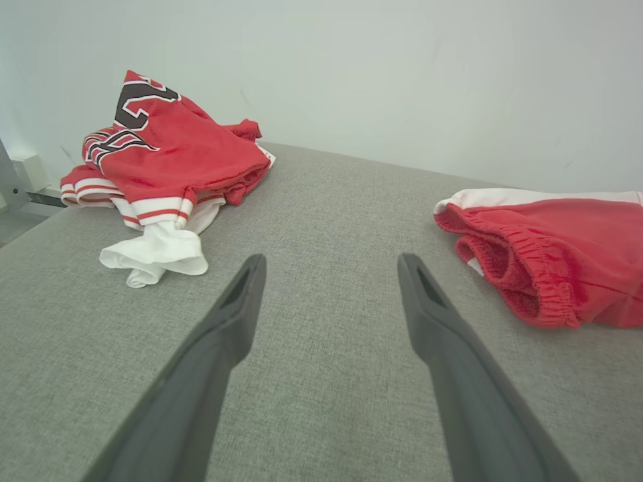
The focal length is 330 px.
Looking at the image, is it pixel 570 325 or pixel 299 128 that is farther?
pixel 299 128

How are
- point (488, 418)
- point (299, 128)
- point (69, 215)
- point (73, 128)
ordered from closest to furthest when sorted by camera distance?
point (488, 418), point (69, 215), point (299, 128), point (73, 128)

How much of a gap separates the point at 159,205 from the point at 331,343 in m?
0.157

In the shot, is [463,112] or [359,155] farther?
[359,155]

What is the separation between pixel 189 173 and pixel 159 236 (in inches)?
2.60

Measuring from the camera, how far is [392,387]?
0.176 m

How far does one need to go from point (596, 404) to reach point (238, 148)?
336mm

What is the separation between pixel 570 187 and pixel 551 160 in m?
0.062

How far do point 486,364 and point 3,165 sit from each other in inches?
38.92

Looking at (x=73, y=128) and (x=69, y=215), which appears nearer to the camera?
(x=69, y=215)

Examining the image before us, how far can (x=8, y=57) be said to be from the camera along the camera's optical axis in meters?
0.681

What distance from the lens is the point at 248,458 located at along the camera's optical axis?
0.492 feet

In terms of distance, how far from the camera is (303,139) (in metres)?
0.625

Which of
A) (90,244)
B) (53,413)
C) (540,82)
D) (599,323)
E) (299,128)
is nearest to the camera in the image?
(53,413)

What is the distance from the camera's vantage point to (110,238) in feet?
0.883

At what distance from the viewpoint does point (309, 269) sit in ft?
0.791

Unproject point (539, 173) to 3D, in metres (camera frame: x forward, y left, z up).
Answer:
(0.555, -0.381, 0.118)

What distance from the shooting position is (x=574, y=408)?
169 mm

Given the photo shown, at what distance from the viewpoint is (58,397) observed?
0.547 feet

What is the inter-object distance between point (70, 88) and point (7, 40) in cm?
16.1

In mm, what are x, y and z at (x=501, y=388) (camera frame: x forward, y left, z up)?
(62, -36, -29)

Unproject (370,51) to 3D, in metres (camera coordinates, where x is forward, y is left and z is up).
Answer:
(0.528, -0.079, 0.306)

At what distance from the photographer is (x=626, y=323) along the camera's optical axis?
20.6 cm
